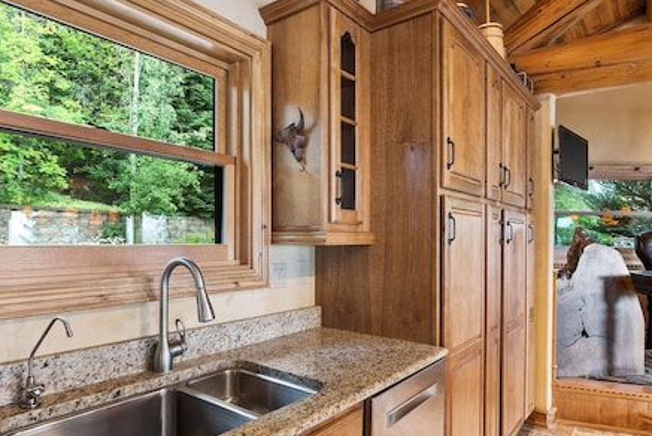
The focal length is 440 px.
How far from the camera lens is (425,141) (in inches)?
69.1

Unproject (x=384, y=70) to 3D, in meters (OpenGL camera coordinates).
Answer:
(0.23, 0.60, -1.87)

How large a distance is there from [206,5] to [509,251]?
1.94 metres

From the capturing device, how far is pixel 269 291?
1.81m

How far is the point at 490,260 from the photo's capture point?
87.1 inches

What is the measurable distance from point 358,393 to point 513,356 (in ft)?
5.71

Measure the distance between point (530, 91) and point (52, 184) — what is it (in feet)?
9.22

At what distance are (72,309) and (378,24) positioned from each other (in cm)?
157

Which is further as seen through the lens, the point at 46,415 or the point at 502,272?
the point at 502,272

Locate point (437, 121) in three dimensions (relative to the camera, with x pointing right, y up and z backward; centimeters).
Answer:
(41, 36, -174)

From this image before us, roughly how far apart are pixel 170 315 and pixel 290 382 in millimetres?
458

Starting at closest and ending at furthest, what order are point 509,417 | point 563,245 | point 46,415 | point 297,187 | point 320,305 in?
point 46,415 → point 297,187 → point 320,305 → point 509,417 → point 563,245

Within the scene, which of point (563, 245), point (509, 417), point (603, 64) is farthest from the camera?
point (563, 245)

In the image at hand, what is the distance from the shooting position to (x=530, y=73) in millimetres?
3179

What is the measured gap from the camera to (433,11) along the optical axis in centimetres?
175

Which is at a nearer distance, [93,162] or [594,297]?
[93,162]

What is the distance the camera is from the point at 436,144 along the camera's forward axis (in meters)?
1.73

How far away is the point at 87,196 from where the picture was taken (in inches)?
50.6

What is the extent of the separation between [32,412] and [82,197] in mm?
617

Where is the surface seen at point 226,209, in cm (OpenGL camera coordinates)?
(-40, 3, -170)

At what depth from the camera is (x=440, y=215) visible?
68.4 inches

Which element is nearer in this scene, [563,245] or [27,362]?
[27,362]

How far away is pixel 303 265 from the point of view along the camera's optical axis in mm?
2005
